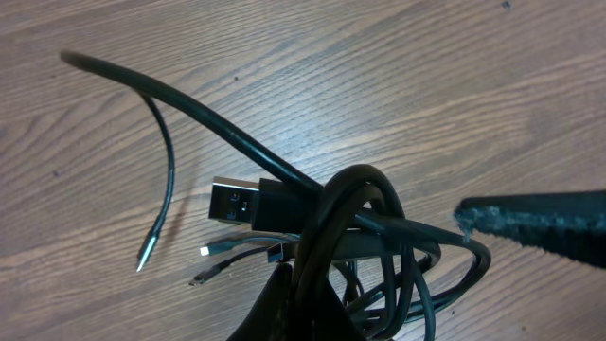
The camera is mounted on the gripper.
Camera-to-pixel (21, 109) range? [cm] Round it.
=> Looks like 30cm.
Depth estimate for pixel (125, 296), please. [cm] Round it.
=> I'd say 30cm.
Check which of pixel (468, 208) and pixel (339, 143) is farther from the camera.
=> Pixel (339, 143) is farther.
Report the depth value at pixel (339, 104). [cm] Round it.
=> Maybe 33cm.
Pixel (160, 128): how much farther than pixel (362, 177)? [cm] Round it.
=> 24cm farther.
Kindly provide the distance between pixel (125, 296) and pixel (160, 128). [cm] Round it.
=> About 17cm apart.
